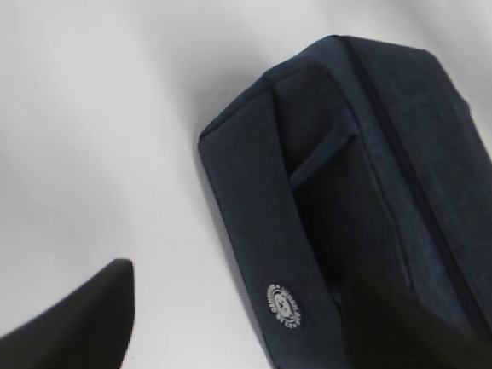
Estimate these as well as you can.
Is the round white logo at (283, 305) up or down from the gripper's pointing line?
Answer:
Move the gripper down.
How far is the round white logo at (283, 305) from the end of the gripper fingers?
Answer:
My estimate: 0.219 meters.
